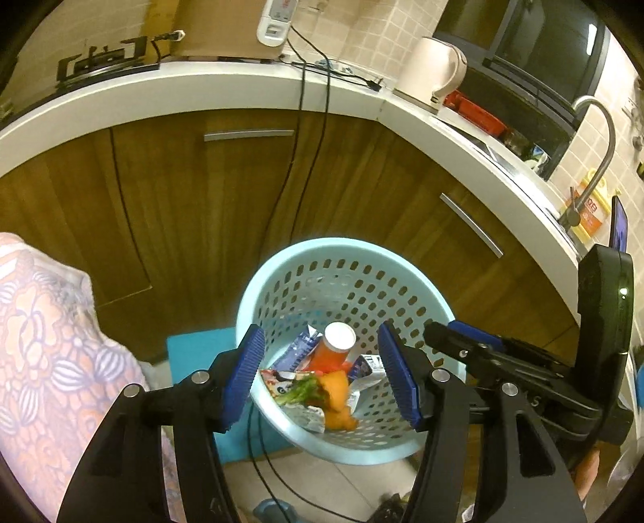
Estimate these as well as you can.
Which side of the photo, bottom or top, should a crop start from so that the white cap at (338, 334) disappears before the kettle? Return JSON. -> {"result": "bottom"}
If this photo were mirrored side-to-side, on which side of centre would the kettle be: right or left? Return JSON. -> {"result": "left"}
